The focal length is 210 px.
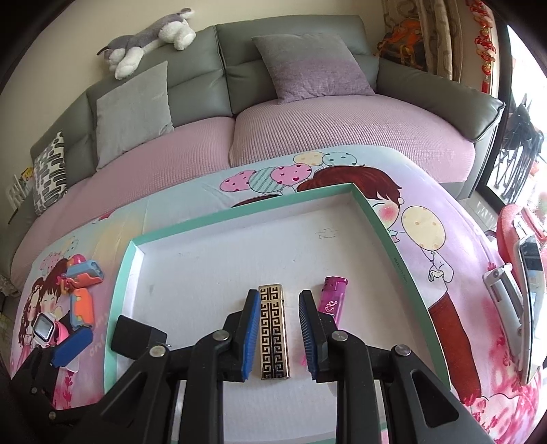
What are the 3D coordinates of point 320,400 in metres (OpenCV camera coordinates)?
(0.033, 0.122, 0.125)

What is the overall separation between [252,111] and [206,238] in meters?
0.640

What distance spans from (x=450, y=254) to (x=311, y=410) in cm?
20.6

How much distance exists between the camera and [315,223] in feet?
0.764

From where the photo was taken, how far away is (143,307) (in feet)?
0.651

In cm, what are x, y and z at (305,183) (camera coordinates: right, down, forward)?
(4.0, -8.2, 28.7)

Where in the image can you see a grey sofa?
(212, 61)

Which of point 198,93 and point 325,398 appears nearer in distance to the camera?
point 325,398

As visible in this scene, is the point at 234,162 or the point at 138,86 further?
the point at 138,86

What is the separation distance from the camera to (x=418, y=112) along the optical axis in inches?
19.41

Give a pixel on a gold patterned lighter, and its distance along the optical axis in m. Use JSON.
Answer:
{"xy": [274, 330], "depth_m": 0.153}

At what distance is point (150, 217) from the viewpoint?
307 mm

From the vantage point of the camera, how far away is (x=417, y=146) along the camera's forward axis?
41.3 cm

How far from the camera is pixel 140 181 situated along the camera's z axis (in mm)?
436

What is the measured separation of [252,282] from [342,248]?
3.79 inches

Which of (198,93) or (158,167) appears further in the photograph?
(198,93)

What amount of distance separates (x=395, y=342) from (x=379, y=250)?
0.091 metres

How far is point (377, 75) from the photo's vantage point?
0.718 metres

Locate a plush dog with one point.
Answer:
(150, 34)

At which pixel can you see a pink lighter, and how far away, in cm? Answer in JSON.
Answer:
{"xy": [332, 299], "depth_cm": 16.6}

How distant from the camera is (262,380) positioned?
142 millimetres
